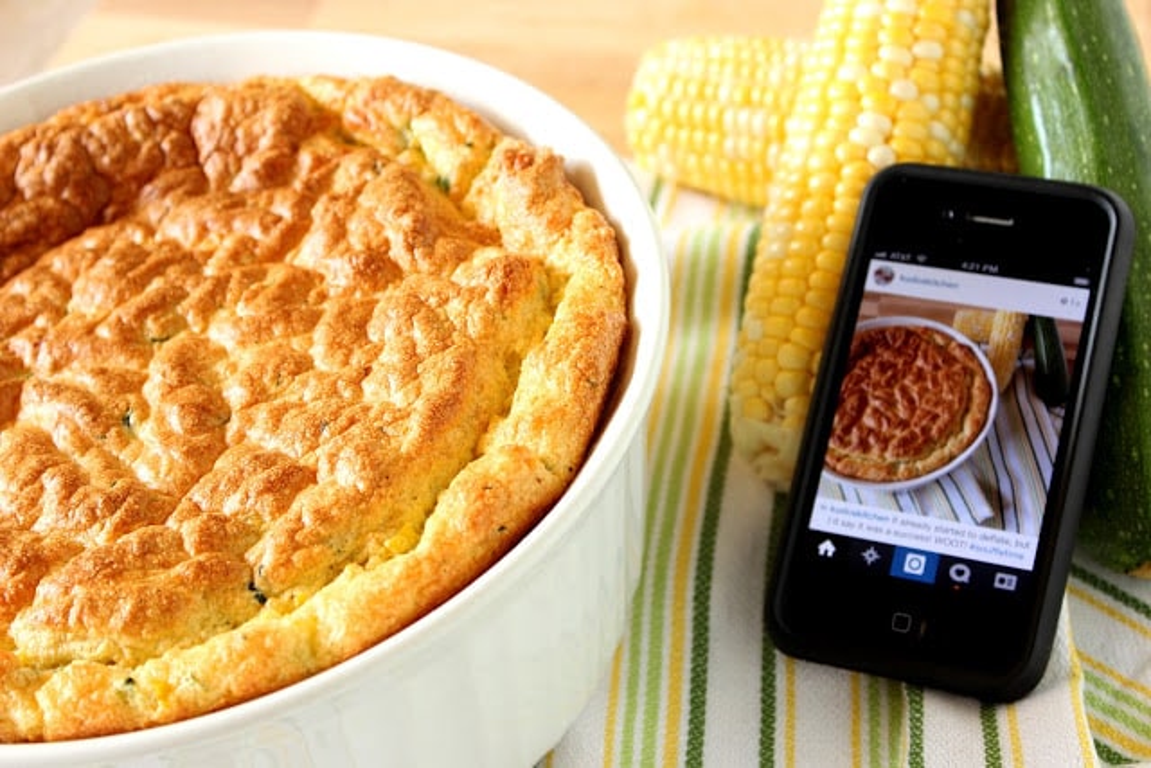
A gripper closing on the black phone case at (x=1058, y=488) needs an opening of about 2.4 inches.
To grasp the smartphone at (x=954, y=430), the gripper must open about 2.5 inches.
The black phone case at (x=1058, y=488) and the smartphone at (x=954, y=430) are 1.1 inches apart.
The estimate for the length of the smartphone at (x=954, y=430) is 4.5 inches.
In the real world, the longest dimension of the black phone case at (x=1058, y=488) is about 4.4 inches.
